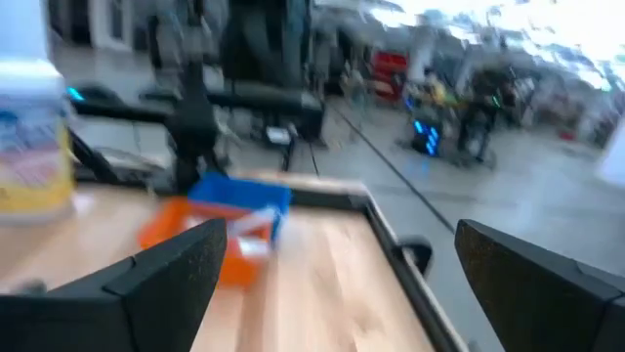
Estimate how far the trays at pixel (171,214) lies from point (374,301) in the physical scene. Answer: 308 mm.
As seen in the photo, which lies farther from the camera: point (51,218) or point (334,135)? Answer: Point (334,135).
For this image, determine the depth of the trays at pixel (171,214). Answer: 454 mm.
